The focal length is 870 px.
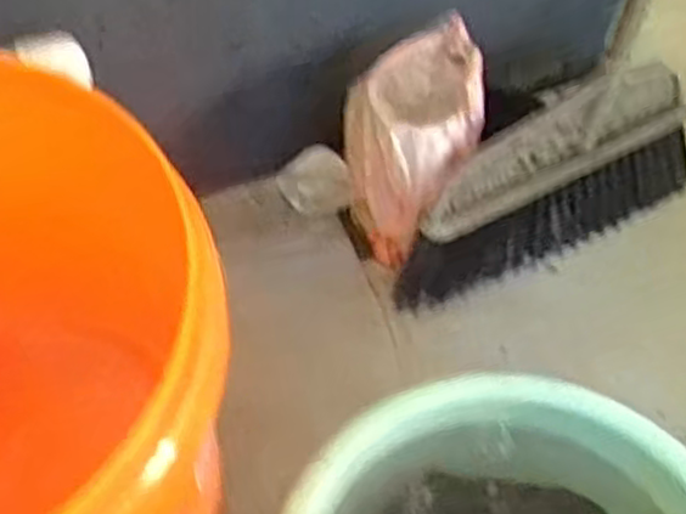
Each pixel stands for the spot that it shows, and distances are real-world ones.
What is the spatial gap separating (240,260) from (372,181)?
148 mm

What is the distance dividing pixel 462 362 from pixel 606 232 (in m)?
0.19

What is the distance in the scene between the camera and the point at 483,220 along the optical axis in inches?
29.68

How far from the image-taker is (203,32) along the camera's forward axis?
0.70 meters

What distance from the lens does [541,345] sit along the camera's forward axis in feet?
2.59

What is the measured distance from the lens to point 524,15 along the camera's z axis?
84.9cm

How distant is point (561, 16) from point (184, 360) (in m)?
0.65

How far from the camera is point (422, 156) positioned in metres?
0.71

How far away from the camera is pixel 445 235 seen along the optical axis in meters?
0.73

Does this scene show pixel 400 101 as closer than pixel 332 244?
Yes

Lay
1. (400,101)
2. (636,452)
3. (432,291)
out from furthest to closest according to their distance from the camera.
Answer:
1. (432,291)
2. (400,101)
3. (636,452)

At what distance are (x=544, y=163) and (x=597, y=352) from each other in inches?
6.82

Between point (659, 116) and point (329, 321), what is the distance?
337 millimetres

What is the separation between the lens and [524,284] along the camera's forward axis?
2.682ft

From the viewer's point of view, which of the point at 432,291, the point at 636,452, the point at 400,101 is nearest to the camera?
the point at 636,452

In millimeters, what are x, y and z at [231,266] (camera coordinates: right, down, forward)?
(-103, 9, 804)

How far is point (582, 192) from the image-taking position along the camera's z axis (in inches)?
32.04

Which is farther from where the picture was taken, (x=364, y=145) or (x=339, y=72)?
(x=339, y=72)

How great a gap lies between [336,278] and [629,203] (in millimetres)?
283

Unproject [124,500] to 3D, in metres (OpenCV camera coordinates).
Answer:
(-0.091, 0.101, 0.352)

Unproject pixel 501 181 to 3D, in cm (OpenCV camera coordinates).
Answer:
(13.1, -6.2, 75.0)

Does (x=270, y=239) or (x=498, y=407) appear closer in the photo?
(x=498, y=407)

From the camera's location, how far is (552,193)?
78.7 cm
